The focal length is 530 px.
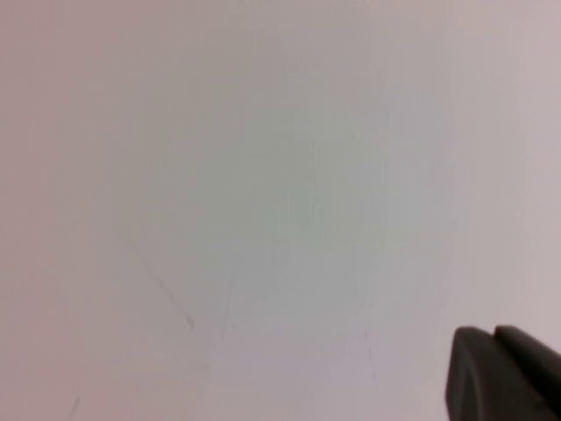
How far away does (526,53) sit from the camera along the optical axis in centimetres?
42.6

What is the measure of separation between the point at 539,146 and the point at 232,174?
0.252m

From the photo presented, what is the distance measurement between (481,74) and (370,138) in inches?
3.94

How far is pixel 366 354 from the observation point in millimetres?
462

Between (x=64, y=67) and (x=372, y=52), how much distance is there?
10.19 inches

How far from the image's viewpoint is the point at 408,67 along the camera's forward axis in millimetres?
434

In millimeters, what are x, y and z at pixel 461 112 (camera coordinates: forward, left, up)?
(434, -153, 86)

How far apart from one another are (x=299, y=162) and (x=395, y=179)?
0.082 meters

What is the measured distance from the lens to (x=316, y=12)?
0.433 m

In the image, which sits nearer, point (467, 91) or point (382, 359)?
point (467, 91)

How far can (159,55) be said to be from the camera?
0.447m

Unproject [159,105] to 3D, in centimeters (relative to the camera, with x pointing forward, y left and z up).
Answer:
(45.2, 9.7, 9.5)

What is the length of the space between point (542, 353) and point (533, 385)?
0.012 metres

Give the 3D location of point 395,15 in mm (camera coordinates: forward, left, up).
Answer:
(429, -98, 163)

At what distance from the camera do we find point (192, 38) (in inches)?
17.43

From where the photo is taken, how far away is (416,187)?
1.455 feet

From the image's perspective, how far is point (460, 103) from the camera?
17.07 inches

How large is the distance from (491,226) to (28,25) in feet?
1.390

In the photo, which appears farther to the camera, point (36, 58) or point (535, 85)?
point (36, 58)

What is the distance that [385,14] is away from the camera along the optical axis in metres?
0.429
